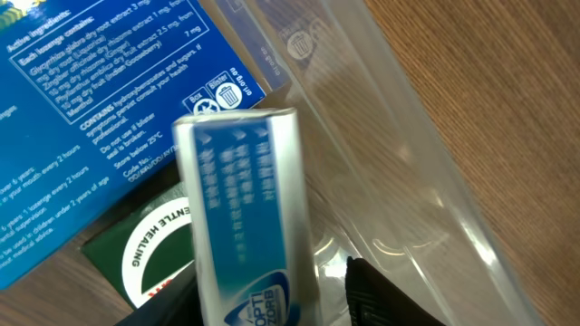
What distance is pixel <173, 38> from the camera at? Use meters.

0.091 m

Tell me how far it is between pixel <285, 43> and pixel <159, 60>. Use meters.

0.061 m

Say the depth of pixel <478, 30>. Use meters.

0.151 m

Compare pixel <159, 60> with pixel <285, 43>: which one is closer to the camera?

Pixel <159, 60>

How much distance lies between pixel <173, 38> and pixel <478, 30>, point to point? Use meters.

0.151 m

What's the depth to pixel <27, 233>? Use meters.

0.089 m

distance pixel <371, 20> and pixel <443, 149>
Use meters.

0.077 m

